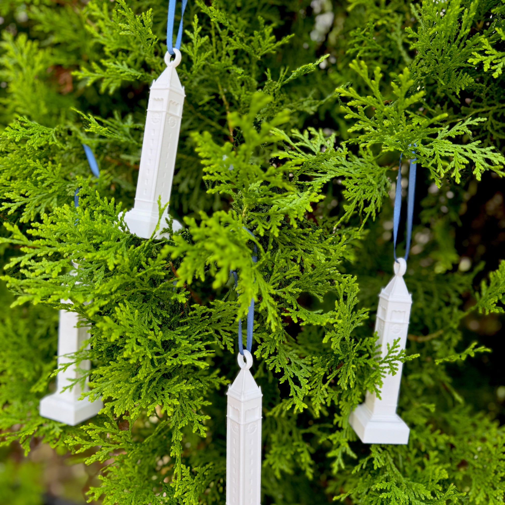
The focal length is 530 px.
Which is further off, the ornament square base located at (68, 409) or the white tower ornament located at (158, 151)?

The ornament square base

What is the true length of the blue ribbon located at (250, 309), not its size in pixels? Round it.

Approx. 6 cm

I'd like the real length of the white tower ornament located at (158, 151), please. Round it.

Approx. 10 cm

What's the span of the ornament square base located at (68, 409) along its longest direction? Round it.

Approx. 4 cm

